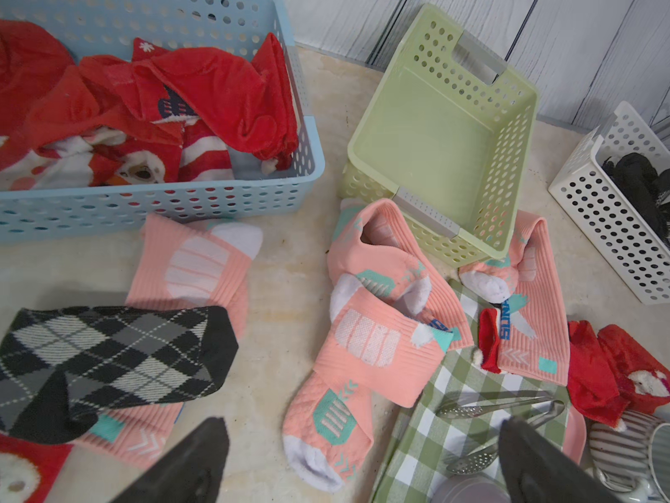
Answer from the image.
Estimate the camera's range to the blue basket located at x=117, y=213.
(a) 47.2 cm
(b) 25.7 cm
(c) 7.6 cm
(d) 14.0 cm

(b) 25.7 cm

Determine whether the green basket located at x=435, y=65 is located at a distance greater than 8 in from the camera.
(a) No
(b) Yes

(b) Yes

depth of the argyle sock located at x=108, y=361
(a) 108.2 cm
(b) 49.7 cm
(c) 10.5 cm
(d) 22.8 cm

(d) 22.8 cm

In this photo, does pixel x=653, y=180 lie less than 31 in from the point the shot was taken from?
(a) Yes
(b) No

(a) Yes

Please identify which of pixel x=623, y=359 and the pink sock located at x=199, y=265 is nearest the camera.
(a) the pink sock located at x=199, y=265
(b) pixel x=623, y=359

(a) the pink sock located at x=199, y=265

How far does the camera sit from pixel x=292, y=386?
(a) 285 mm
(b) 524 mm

(a) 285 mm

